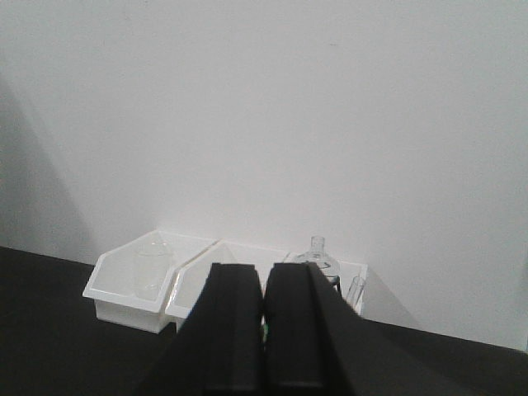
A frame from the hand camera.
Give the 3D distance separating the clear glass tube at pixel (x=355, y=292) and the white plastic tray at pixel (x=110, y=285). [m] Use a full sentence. The estimated distance from the white plastic tray at pixel (x=110, y=285) to the clear glass tube at pixel (x=355, y=292) is 0.446 m.
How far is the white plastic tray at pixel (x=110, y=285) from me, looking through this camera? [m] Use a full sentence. The white plastic tray at pixel (x=110, y=285) appears at a camera distance of 0.766 m.
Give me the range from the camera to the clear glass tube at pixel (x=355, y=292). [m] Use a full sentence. The camera's distance to the clear glass tube at pixel (x=355, y=292) comes out to 0.680 m.
